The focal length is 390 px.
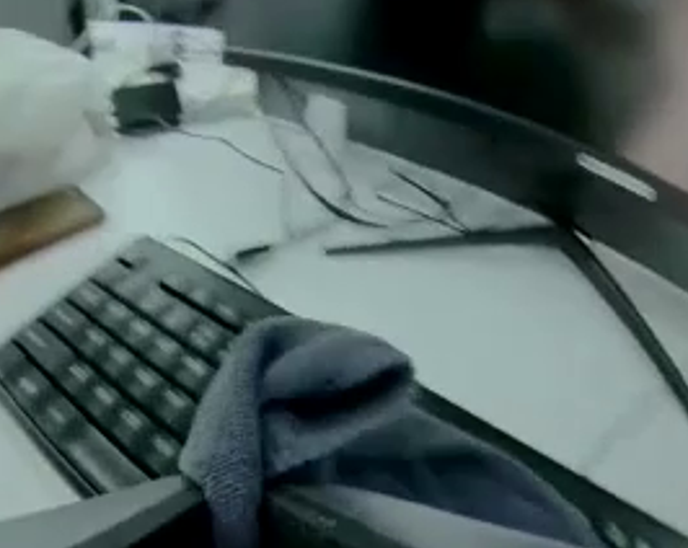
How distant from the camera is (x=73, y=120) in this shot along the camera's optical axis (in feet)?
0.923

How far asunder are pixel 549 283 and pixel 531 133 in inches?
4.95

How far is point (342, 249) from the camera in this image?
0.292 metres

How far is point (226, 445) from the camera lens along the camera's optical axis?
0.291ft

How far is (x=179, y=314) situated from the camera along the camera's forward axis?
0.191 metres

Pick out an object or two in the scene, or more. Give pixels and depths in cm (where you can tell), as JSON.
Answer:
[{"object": "black keyboard", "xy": [91, 352], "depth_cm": 16.3}, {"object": "dark blue-grey cloth", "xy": [309, 391]}]

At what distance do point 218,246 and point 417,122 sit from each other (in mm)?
242

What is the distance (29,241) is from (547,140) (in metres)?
0.361

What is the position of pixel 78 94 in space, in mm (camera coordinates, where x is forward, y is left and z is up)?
(277, 228, 166)

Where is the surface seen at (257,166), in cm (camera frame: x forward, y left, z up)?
(37.6, 8.3, 10.8)

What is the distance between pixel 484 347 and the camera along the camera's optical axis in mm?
251

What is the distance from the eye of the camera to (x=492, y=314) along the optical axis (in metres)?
0.274

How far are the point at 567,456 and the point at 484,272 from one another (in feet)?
0.473

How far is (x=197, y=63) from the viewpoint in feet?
2.259

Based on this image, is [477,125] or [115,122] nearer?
[477,125]

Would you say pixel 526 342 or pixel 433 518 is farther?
pixel 526 342

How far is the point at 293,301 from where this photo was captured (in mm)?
249

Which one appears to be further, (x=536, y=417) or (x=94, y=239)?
(x=94, y=239)
